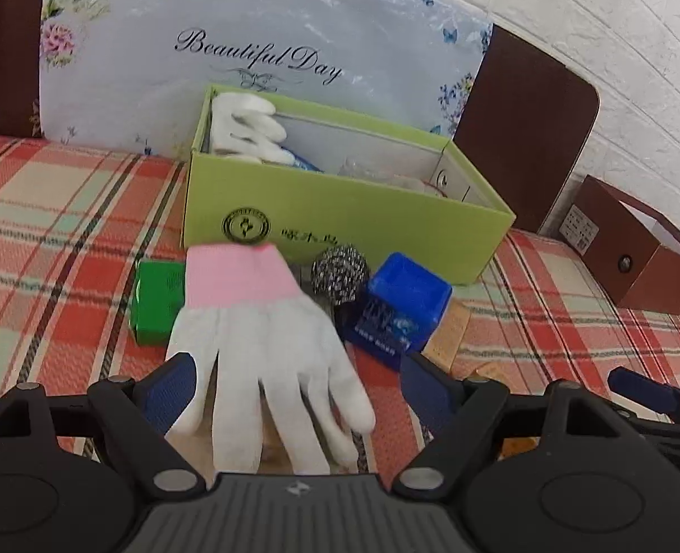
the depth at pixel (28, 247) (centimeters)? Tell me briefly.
Pixel (28, 247) lies at roughly 25.2 cm from the camera.
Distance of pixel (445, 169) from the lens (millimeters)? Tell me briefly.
Pixel (445, 169) is at a depth of 457 mm.
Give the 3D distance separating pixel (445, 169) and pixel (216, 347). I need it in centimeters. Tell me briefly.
The segment joining pixel (445, 169) and pixel (216, 347) has a length of 34.2 cm.
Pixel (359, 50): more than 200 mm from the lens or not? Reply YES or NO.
YES
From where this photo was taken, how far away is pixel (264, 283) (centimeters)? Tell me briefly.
Pixel (264, 283) appears at a camera distance of 26.8 cm.
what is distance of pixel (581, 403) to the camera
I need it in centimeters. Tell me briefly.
Pixel (581, 403) is at a depth of 8.6 cm.
